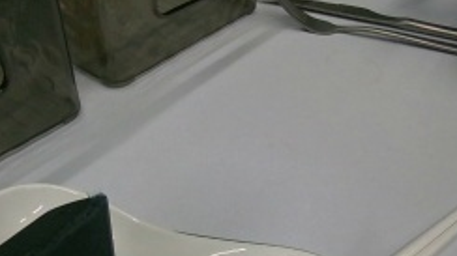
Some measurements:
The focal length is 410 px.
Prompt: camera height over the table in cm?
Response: It's 15.3 cm up.

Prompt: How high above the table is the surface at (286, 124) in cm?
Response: It's 0.0 cm up.

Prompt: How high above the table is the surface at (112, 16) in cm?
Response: It's 4.4 cm up.

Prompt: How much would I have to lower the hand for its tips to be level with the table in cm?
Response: I'd estimate 6.5 cm.

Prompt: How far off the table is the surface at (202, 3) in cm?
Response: It's 2.8 cm up.

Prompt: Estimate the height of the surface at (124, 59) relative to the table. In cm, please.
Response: Its height is 1.8 cm.

